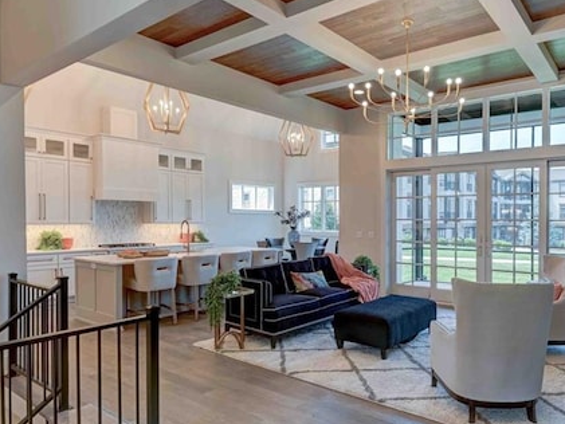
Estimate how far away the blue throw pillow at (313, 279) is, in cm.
614.8
